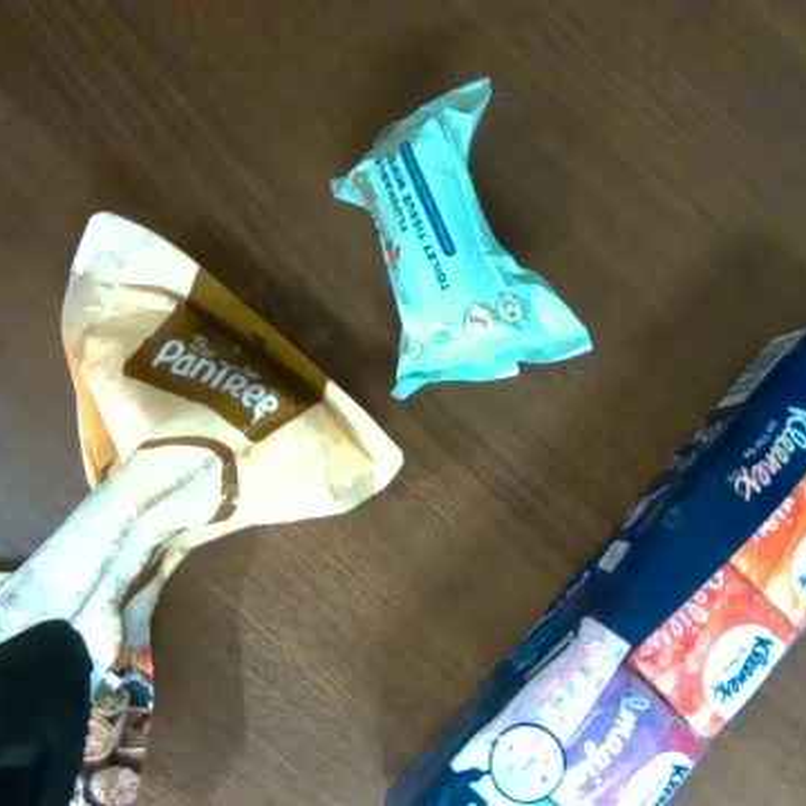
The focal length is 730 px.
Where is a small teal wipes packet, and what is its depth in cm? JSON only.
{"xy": [486, 321], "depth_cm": 28.2}
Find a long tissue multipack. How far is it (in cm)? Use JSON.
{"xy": [645, 657], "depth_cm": 26.6}
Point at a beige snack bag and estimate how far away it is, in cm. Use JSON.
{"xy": [233, 446], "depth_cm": 27.1}
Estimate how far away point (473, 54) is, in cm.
34.2
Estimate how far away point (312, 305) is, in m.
0.320
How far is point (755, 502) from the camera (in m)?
0.281
